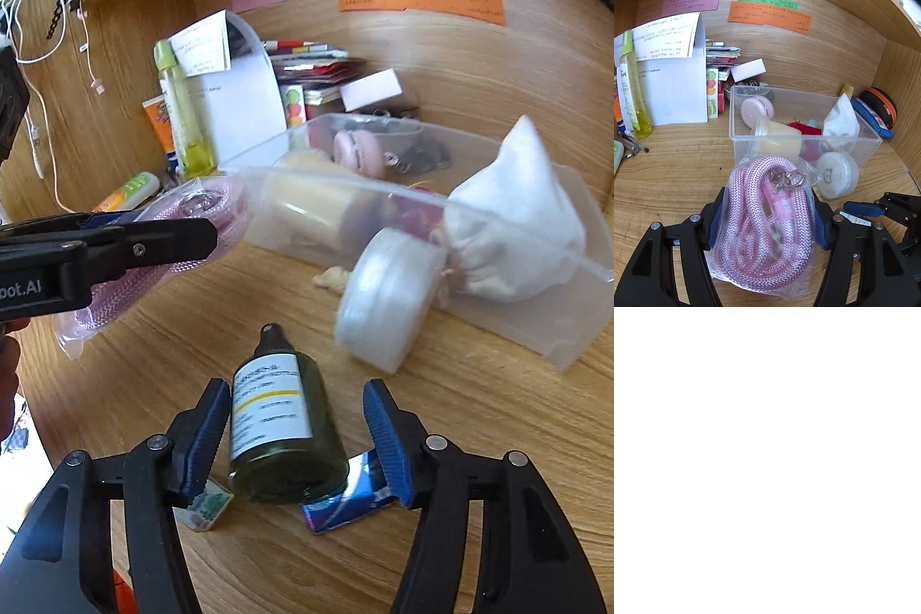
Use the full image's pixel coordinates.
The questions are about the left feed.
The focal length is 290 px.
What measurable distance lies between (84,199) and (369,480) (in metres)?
0.45

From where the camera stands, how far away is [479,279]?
13.5 centimetres

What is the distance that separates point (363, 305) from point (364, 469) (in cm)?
6.9

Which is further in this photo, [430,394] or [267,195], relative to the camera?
[267,195]

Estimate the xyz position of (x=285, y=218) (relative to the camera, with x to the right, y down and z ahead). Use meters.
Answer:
(-0.014, -0.059, 0.187)

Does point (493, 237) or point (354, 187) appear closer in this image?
point (493, 237)

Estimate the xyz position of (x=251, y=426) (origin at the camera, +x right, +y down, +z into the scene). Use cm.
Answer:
(-1.9, 4.1, 9.2)

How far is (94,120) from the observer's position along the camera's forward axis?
26.0cm

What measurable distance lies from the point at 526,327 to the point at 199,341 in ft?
0.64

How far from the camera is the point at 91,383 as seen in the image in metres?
0.16

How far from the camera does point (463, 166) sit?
0.22 meters

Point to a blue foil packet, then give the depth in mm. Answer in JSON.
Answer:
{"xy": [342, 511], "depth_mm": 96}

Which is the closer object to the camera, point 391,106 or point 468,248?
point 468,248

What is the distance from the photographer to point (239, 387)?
11.1cm

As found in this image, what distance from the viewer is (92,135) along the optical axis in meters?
0.27

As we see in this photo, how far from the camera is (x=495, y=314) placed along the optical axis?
14.1 centimetres

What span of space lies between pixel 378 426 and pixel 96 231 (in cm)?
11.9

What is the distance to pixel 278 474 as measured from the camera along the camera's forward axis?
0.09 metres
